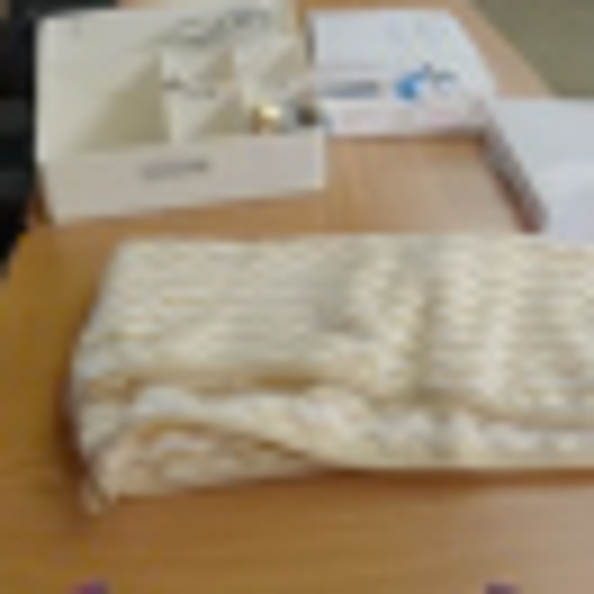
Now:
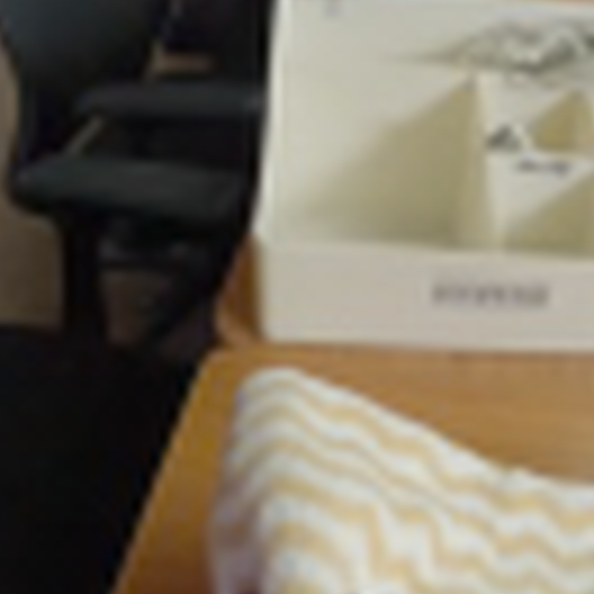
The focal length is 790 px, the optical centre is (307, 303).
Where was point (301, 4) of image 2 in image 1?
[57, 31]
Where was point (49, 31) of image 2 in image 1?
out of view
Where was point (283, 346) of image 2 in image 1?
[63, 225]
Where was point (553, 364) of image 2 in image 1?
[226, 208]
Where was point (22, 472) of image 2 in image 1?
out of view
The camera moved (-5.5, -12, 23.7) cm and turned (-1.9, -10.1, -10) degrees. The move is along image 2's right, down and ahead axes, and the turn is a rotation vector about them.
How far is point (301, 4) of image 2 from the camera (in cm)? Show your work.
In image 1: (57, 31)
Lens distortion: too large to triangulate
Depth ~ 40.0 cm
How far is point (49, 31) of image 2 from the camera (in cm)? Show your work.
In image 1: out of view, so can't triangulate
Depth ~ 100.4 cm
